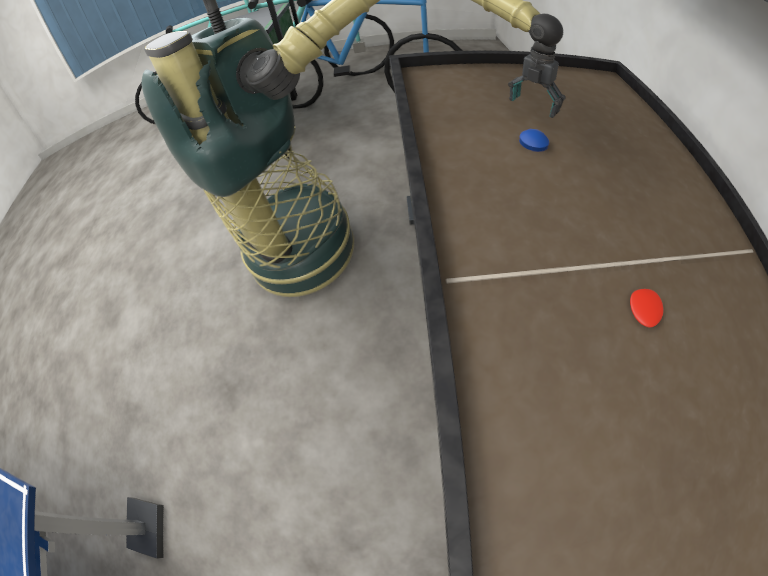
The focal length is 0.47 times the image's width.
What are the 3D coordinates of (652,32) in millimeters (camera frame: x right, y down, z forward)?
(1280, -1218, 1045)

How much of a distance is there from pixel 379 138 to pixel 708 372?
2.221 meters

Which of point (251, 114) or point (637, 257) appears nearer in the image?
point (637, 257)

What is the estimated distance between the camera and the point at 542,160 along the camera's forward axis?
890 mm

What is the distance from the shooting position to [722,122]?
0.836 m

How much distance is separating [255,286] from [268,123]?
908 millimetres

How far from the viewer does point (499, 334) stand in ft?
2.133

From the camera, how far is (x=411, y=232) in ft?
5.911

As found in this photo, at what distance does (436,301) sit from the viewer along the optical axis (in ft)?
2.119

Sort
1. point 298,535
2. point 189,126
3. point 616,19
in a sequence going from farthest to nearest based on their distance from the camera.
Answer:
point 616,19 → point 298,535 → point 189,126

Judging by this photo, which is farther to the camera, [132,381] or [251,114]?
[132,381]

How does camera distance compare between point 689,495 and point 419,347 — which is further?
point 419,347

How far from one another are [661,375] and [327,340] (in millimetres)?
1277

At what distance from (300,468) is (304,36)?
1.486 metres

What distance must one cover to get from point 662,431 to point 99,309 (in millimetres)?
2717

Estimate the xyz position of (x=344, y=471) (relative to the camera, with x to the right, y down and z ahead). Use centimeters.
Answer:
(-15.2, 70.4, 124.3)

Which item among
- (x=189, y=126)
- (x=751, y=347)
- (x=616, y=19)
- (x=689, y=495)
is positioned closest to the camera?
(x=689, y=495)

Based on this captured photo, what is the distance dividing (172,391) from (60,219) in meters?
2.686

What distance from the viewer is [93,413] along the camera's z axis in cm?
143.8

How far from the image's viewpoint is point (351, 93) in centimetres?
266.1

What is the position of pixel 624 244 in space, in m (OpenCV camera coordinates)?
(0.577, -0.104, 0.720)

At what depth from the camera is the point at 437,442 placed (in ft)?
4.155

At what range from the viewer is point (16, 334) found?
181.3cm
